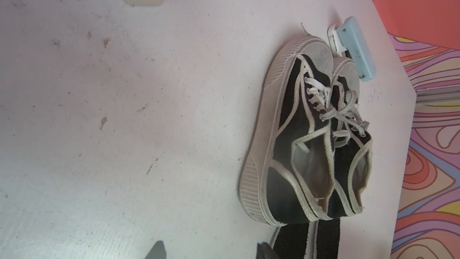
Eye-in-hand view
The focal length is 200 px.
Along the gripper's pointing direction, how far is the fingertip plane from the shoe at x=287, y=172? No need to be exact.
11 cm.
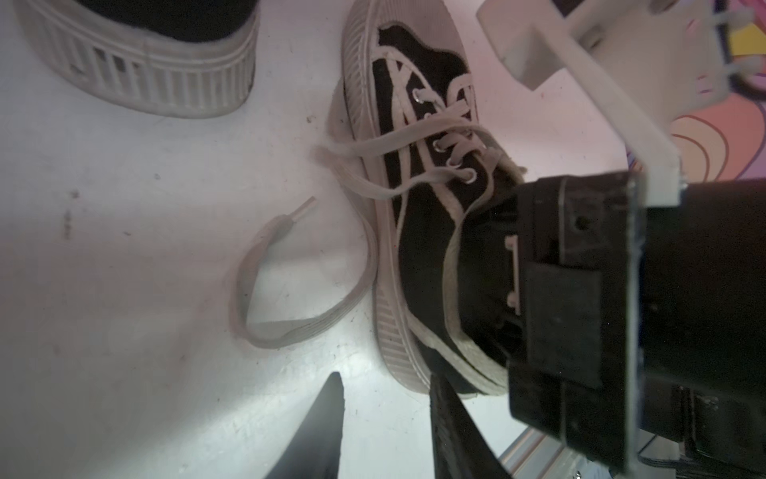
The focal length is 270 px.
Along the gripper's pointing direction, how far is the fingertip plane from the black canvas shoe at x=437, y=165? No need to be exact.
8 cm.
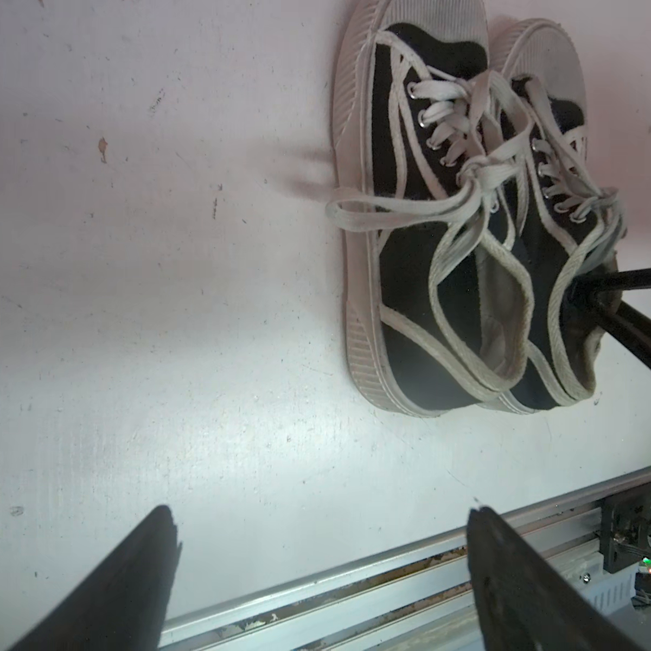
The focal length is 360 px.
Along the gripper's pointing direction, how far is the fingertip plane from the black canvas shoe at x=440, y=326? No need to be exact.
9 cm.
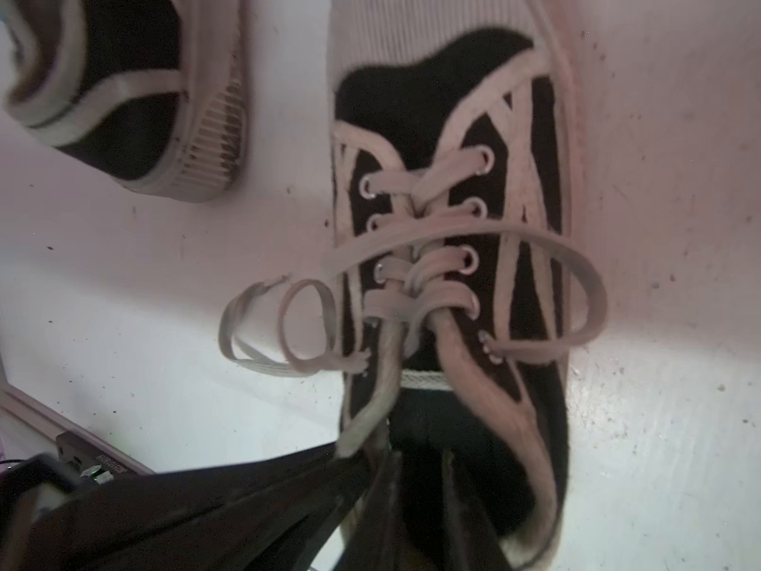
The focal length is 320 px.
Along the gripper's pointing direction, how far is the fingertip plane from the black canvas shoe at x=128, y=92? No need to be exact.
9 cm.
